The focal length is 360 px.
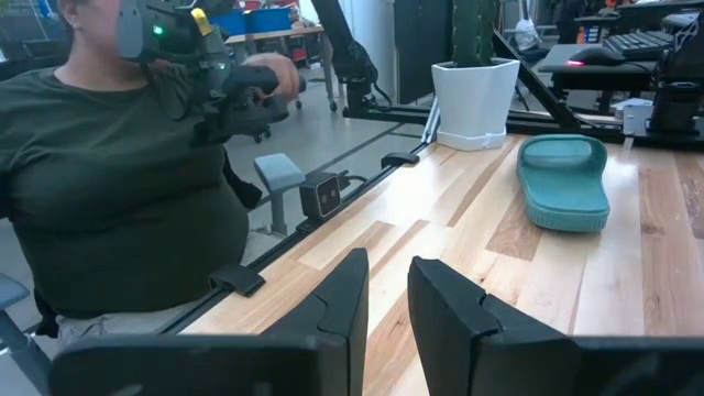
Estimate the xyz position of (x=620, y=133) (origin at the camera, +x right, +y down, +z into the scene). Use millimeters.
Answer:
(455, -110, 598)

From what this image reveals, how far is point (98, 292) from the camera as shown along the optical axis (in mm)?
499

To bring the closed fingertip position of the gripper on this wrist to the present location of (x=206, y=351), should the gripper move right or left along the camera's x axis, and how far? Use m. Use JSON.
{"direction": "left", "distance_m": 0.025}

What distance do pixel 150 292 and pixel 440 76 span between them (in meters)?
0.572

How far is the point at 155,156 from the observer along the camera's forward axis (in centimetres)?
48.0

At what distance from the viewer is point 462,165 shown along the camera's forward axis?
57.2 centimetres

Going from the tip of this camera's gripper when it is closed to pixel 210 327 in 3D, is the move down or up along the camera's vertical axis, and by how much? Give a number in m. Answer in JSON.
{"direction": "down", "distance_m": 0.091}

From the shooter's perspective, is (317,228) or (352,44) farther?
(352,44)

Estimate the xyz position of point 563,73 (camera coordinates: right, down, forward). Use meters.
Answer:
(0.580, -0.344, 0.970)

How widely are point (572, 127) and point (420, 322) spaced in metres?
0.684

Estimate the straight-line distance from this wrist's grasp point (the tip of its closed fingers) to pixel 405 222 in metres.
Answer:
0.327

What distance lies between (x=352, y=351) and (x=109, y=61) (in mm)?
556

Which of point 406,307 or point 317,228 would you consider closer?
point 406,307

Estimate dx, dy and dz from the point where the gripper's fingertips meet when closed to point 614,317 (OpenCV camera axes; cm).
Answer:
(19.7, 7.6, 17.1)

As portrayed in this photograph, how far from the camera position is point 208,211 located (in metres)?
0.555

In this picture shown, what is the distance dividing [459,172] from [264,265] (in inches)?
12.89

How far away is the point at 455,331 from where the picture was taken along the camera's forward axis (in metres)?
0.067

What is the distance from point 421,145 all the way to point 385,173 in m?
0.134

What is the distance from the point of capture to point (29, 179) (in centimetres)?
42.6

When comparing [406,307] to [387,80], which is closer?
[406,307]

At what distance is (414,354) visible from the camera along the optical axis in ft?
0.866

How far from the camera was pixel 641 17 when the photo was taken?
8.803 ft

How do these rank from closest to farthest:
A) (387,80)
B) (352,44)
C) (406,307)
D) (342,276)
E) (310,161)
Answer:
(342,276), (406,307), (352,44), (310,161), (387,80)

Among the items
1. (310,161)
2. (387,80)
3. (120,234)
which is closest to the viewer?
(120,234)

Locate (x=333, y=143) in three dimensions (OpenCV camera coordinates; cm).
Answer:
(-16.4, -49.5, 320.5)

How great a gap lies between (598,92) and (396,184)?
0.786m

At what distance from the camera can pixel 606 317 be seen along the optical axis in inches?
11.05
